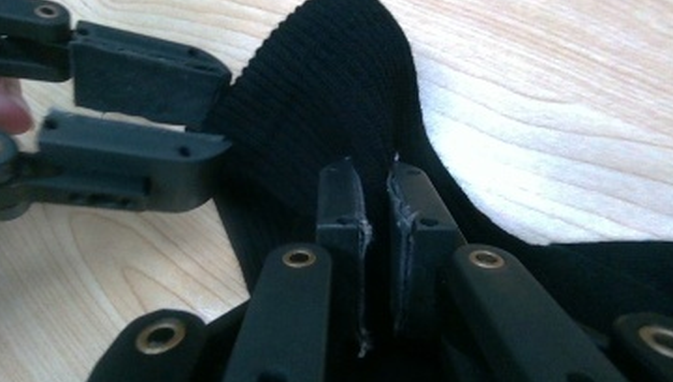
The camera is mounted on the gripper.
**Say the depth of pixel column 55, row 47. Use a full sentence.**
Pixel column 55, row 47 has a depth from the camera of 10.2 cm.

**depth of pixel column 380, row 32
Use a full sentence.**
From the lens, pixel column 380, row 32 is about 11.4 cm away.

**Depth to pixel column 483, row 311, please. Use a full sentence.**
The z-distance from the camera to pixel column 483, row 311 is 5.9 cm.

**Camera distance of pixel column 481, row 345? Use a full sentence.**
From the lens, pixel column 481, row 345 is about 5.7 cm away.

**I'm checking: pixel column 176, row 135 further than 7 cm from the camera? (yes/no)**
yes

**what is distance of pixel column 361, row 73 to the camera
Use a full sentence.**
The picture puts pixel column 361, row 73 at a depth of 10.7 cm.

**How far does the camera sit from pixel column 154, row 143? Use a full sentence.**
The camera depth at pixel column 154, row 143 is 9.9 cm.

